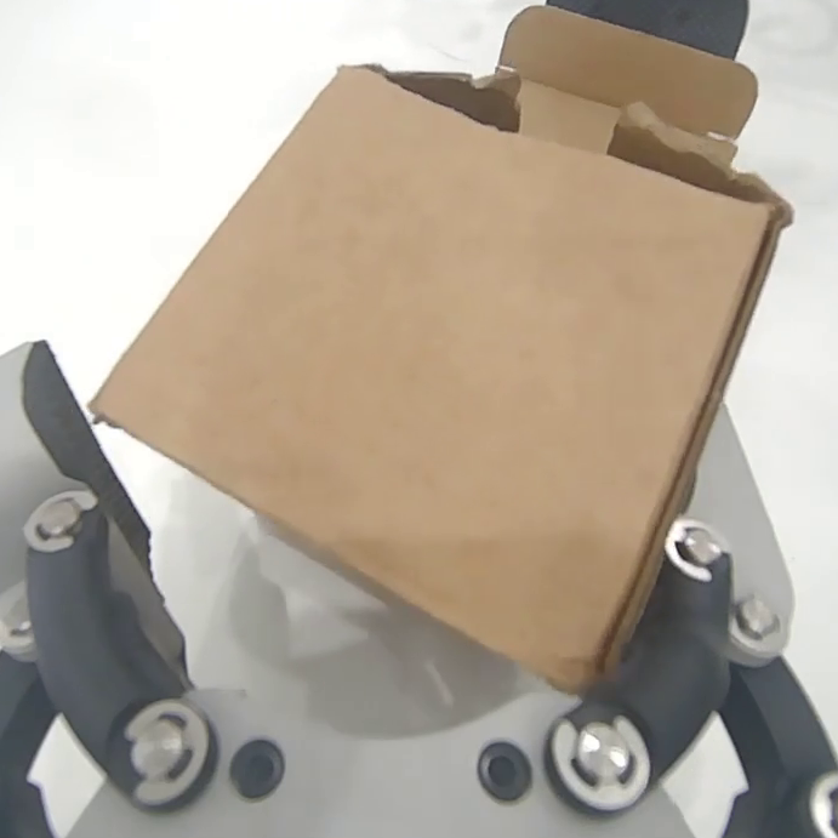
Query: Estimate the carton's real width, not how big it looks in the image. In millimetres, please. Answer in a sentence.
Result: A grasp on the carton requires a jaw opening of about 87 millimeters.
